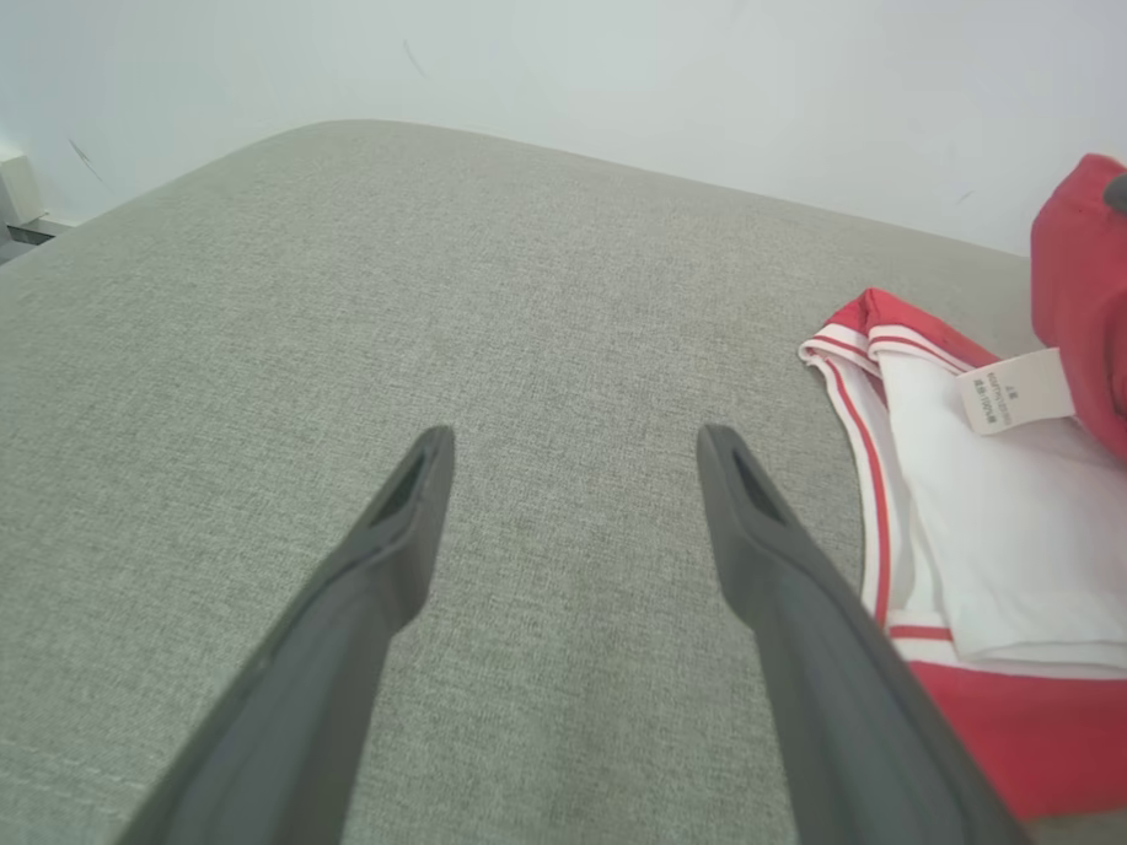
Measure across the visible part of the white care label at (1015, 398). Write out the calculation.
Actual size ≈ 2.2 cm
Edges: (1006, 361), (1022, 422)
Apparent size = sqrt((1022 - 1006)^2 + (422 - 361)^2) = 63 px
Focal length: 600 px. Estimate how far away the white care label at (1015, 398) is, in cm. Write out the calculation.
Depth = focal length * actual size / apparent size = 600 * 2.2 / 63 = 21.0 cm
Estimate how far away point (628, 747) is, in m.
0.159
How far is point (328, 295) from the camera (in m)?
0.260
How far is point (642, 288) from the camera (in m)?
0.288
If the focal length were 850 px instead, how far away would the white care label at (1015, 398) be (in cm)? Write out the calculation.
Depth = focal length * actual size / apparent size = 850 * 2.2 / 63 = 29.7 cm
